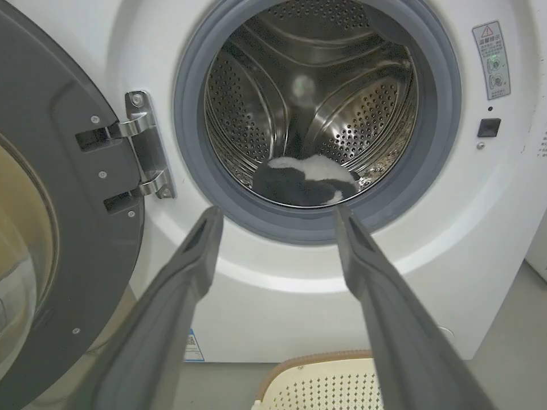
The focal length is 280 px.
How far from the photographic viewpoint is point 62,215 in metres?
0.286

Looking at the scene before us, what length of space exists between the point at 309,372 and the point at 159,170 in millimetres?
381

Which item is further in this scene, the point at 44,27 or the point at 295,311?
the point at 295,311

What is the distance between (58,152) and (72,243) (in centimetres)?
9.8

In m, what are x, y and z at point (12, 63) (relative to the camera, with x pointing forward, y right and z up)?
(0.223, -0.217, 0.118)

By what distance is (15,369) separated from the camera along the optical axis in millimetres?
299

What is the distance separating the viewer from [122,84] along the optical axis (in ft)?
1.041

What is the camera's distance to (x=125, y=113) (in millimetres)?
333

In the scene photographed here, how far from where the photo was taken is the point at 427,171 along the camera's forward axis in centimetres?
34.8

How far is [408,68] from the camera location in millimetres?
334

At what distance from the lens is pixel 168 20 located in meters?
0.286

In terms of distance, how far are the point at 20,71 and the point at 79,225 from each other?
15.3cm

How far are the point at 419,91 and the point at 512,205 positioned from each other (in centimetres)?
19.2

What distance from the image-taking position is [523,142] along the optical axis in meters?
0.304

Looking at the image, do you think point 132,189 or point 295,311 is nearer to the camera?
point 132,189

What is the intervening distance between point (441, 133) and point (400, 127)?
6.6 centimetres

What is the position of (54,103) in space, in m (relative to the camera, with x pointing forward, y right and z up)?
(0.252, -0.201, 0.093)

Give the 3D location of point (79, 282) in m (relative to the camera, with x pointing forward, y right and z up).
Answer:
(0.319, -0.221, -0.088)

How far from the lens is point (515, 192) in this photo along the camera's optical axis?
33.2 cm

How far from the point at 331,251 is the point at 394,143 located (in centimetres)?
18.6

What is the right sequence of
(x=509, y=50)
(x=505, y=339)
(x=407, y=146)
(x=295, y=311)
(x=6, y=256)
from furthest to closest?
1. (x=505, y=339)
2. (x=295, y=311)
3. (x=407, y=146)
4. (x=509, y=50)
5. (x=6, y=256)

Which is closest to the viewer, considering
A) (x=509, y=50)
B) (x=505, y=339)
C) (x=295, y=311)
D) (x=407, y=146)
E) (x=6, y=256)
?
(x=6, y=256)

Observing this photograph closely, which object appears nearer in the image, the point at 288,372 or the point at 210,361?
the point at 288,372
